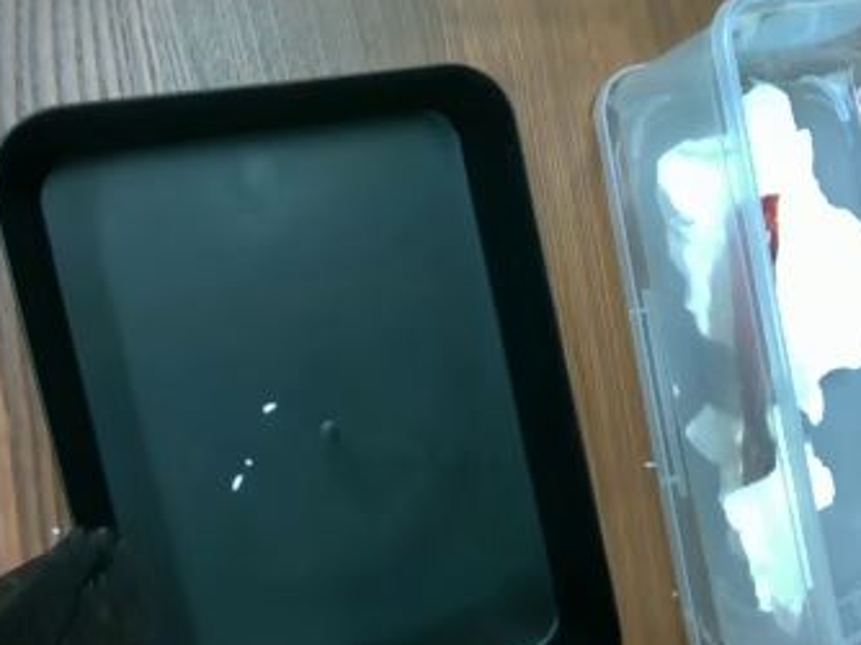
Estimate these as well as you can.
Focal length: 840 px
Given the gripper's current pointing direction, how far ahead of the fingertips is the black tray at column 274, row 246?
A: 8.0 centimetres B: 13.9 centimetres C: 41.4 centimetres D: 24.0 centimetres

D

Do I correct left or right to get aligned with the black tray?
A: left B: right

A

